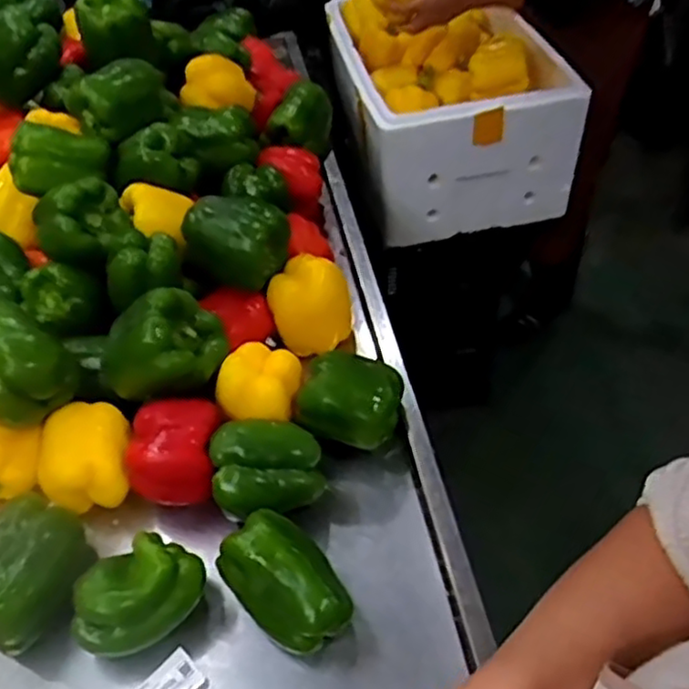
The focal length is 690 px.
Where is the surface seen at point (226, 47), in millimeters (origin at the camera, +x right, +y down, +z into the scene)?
(-175, -436, 1056)

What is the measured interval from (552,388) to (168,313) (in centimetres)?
116.0

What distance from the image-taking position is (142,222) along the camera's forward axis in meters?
0.781

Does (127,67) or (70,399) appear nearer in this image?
(70,399)

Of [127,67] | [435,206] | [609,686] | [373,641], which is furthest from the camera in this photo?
[435,206]

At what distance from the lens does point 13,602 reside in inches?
21.75

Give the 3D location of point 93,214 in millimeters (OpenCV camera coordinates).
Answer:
(-268, -137, 748)

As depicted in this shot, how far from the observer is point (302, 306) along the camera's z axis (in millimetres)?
754

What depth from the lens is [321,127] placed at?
1.027 meters

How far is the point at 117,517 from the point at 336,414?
24.6cm

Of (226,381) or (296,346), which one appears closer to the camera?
(226,381)

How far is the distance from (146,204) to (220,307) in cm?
14.2

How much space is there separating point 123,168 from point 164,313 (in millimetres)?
258

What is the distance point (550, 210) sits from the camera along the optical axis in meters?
1.224

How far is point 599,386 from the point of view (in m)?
1.627

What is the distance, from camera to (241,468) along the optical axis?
62.5 cm

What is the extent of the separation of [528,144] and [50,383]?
0.824 m

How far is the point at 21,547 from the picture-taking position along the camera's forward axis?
1.906ft

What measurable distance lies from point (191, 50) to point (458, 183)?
1.521ft

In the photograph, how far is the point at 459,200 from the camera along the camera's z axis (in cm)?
118.7

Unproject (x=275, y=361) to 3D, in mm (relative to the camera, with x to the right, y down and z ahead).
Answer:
(-69, 18, 691)

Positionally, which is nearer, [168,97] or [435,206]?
[168,97]

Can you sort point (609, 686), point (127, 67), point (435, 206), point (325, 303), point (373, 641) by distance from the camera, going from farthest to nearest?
point (435, 206)
point (127, 67)
point (325, 303)
point (373, 641)
point (609, 686)
